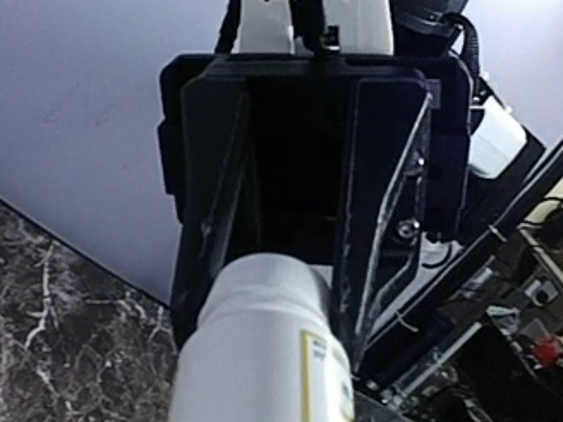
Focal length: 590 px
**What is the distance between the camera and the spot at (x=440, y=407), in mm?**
3200 millimeters

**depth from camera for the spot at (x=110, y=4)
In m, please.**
0.656 meters

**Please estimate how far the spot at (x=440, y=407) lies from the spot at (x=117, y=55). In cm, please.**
305.3 centimeters

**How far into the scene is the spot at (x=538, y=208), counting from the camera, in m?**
0.881 meters

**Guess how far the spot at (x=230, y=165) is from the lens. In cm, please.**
15.0 centimeters

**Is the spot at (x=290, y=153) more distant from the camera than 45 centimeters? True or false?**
false

